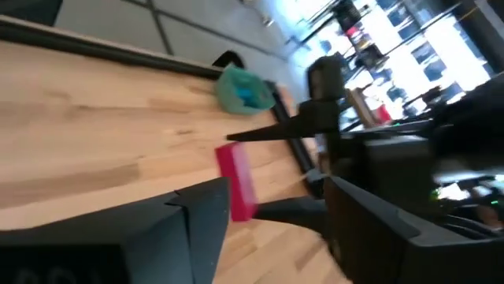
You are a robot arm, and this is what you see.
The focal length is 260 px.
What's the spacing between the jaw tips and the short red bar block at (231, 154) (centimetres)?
10.6

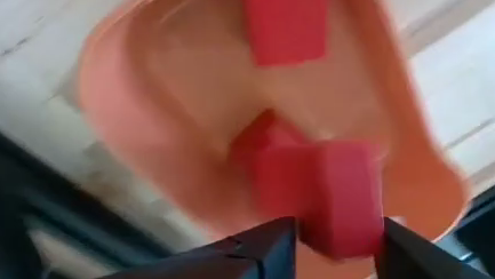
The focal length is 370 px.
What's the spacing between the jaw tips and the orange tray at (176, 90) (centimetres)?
10.8

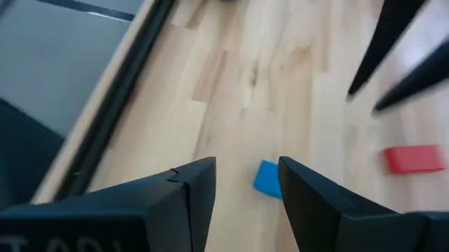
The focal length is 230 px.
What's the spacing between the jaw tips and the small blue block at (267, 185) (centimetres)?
15.0

